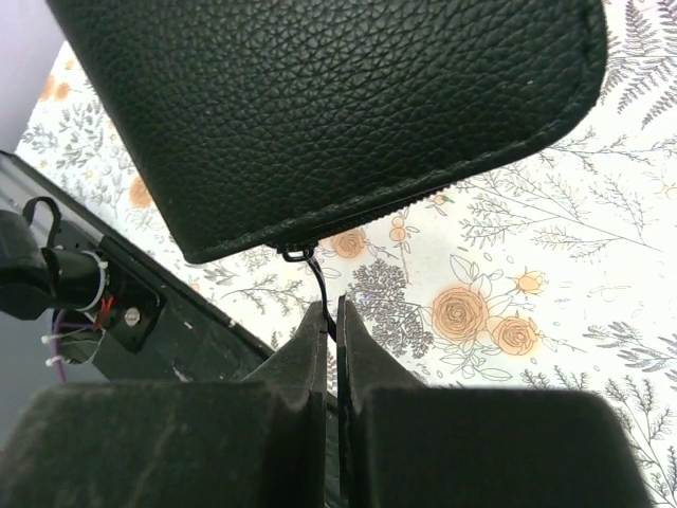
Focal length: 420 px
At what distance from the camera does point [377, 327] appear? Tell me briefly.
From where the picture was taken, point [377, 327] is about 331 millimetres away.
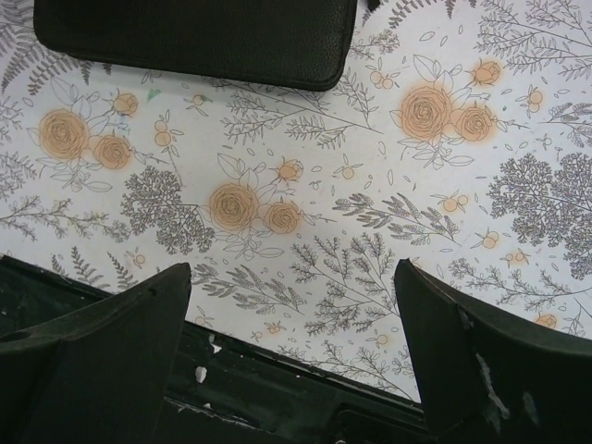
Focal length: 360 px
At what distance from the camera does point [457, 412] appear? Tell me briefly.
From where the picture was taken, point [457, 412] is about 92 millimetres away.
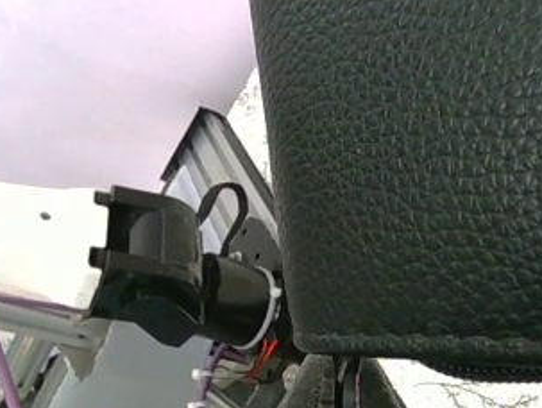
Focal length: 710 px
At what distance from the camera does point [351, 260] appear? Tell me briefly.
From where the picture was taken, point [351, 260] is about 104 millimetres away.
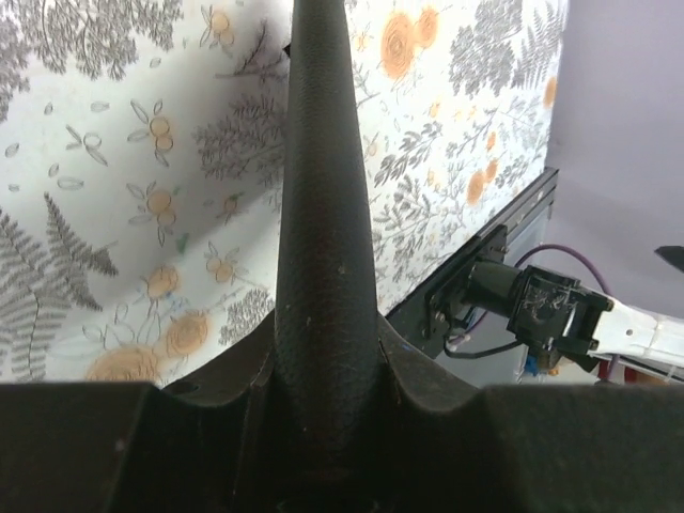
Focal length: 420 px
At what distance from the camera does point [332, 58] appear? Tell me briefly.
From where the picture was taken, point [332, 58] is about 146 millimetres away.
